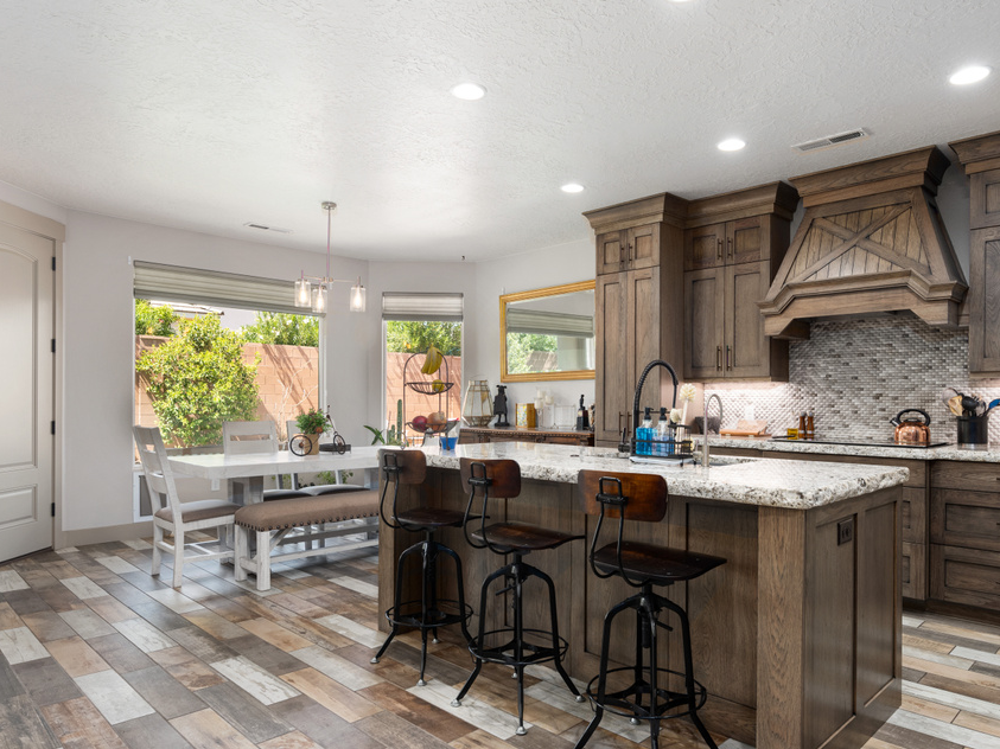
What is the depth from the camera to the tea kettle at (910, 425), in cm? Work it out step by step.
Edges: (889, 422), (930, 422)
True span across the line of sight ≈ 25.4 cm
Apparent span = 930 − 889 = 41 px
Focal length ≈ 670 px
Distance = focal length × true span / apparent span = 670 × 25.4 / 41 = 415.1 cm
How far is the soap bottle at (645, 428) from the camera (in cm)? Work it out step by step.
Edges: (646, 407), (646, 455)
True span across the line of sight ≈ 20.7 cm
Apparent span = 455 − 407 = 48 px
Distance = focal length × true span / apparent span = 670 × 20.7 / 48 = 288.9 cm
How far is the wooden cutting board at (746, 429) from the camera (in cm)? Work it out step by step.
Edges: (721, 429), (766, 430)
True span across the line of sight ≈ 34.5 cm
Apparent span = √((766 − 721)² + (430 − 429)²) = 45 px
Distance = focal length × true span / apparent span = 670 × 34.5 / 45 = 513.7 cm
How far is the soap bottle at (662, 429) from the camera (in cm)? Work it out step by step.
Edges: (662, 407), (662, 456)
True span across the line of sight ≈ 20.6 cm
Apparent span = 456 − 407 = 49 px
Distance = focal length × true span / apparent span = 670 × 20.6 / 49 = 281.7 cm
